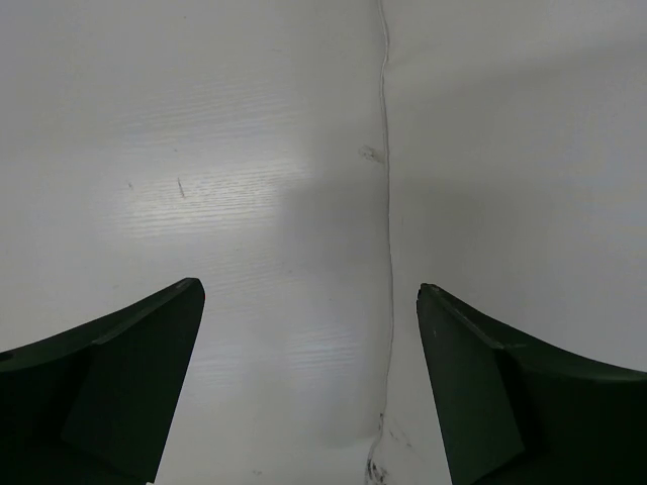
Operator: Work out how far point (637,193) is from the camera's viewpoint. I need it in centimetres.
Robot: It's roughly 35.7 centimetres from the lens.
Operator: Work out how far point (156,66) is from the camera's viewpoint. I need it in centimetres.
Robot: I'd say 33.0 centimetres.
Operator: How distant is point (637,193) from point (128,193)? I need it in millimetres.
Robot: That's roughly 455 millimetres.
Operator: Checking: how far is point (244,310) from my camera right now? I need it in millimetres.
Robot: About 367 millimetres.
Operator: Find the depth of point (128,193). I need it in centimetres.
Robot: Its depth is about 34.3 centimetres.
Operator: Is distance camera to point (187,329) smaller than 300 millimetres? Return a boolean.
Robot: True
